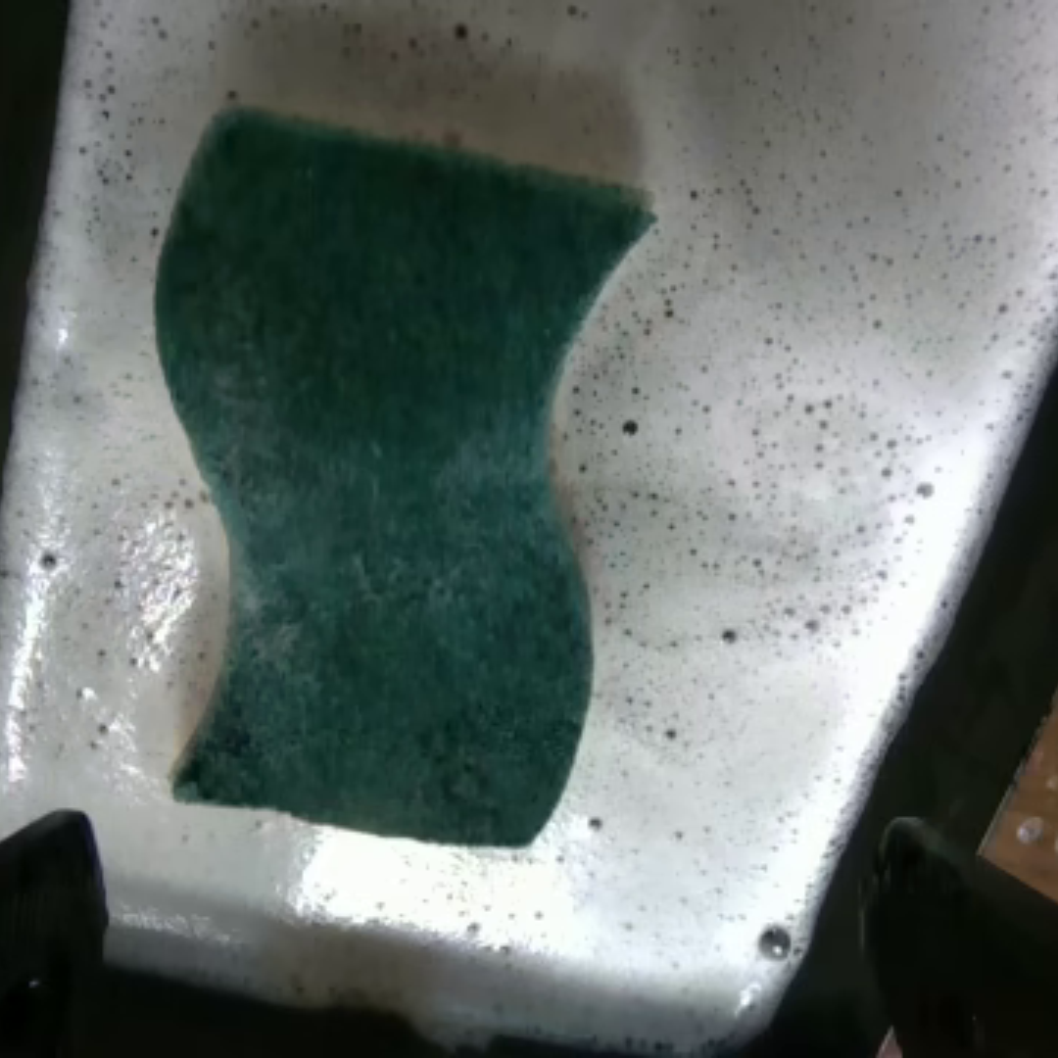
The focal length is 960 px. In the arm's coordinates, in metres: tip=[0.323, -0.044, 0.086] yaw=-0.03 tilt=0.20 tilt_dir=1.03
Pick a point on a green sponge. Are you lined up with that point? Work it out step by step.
Green sponge: at (395, 504)
Spot straight below the gripper: (438, 586)
Error right in the image ~ -0.007 m
Error up in the image ~ 0.016 m
Image right, in the arm's axes = (cos(yaw), sin(yaw)) = (cos(-0.03), sin(-0.03)) = (1.000, -0.030)
Image up, in the arm's axes = (-sin(yaw), cos(yaw)) = (0.030, 1.000)
Move = error right * image right + error up * image up = -0.007 * (1.000, -0.030) + 0.016 * (0.030, 1.000) = (-0.007, 0.016) m
Goal = tip + move = (0.323, -0.044) + (-0.007, 0.016) = (0.316, -0.028) m
Length of the move = sqrt((-0.007)**2 + 0.016**2) = 0.017 m
Lined up (within 0.02 m)? 0.017 < 0.02, so yes
